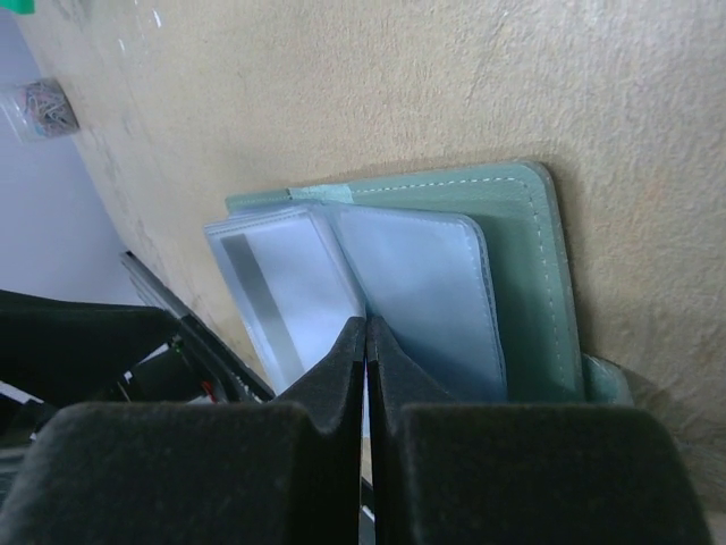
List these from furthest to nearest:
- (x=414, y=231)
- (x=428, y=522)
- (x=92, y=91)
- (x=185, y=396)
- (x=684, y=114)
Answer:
(x=185, y=396)
(x=92, y=91)
(x=414, y=231)
(x=684, y=114)
(x=428, y=522)

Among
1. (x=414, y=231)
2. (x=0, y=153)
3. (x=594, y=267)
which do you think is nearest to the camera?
(x=594, y=267)

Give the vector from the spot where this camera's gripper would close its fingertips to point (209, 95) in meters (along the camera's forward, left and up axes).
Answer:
(0.030, 0.064, 0.090)

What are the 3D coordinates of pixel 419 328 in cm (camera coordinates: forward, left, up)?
(12.2, -1.3, -1.4)

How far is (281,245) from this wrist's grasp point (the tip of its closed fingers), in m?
0.040

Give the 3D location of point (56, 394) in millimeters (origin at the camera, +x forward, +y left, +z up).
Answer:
(184, 131, -48)

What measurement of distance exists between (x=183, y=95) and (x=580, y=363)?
19.9 cm

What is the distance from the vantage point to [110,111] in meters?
0.331

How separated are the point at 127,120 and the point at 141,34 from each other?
110 millimetres

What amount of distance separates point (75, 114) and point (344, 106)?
0.478m

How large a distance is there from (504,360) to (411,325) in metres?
0.031

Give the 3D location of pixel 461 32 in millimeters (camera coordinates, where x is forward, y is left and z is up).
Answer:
(81, -17, 45)

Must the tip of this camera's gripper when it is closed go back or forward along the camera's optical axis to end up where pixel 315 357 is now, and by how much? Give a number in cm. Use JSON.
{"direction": "forward", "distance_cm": 2.5}

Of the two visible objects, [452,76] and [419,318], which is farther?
[419,318]

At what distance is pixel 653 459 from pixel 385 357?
0.075 m

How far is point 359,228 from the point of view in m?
0.128

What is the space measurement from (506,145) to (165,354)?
1.518 ft

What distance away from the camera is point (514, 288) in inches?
3.66

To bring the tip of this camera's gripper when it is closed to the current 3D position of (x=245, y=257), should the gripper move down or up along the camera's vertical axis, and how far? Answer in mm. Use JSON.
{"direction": "up", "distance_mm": 24}

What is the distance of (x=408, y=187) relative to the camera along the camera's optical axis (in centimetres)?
10.8

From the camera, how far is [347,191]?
0.129 m

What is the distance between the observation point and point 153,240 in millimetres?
426

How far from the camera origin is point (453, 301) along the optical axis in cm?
10.4

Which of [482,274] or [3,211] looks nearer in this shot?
[482,274]

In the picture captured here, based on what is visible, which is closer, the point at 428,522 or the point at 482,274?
the point at 428,522

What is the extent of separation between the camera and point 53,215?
603 mm

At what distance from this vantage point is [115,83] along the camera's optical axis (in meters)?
0.286
